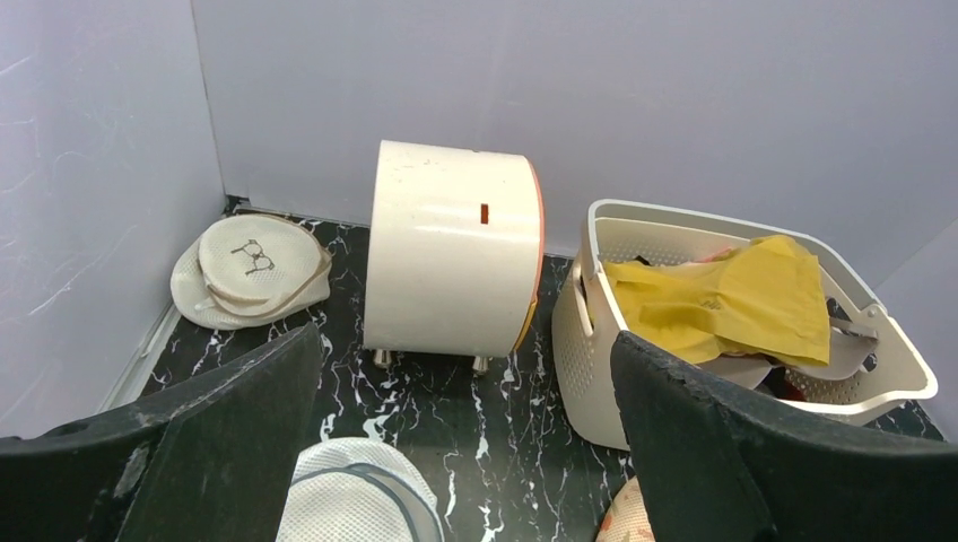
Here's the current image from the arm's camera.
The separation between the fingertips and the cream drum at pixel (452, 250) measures 31.8cm.
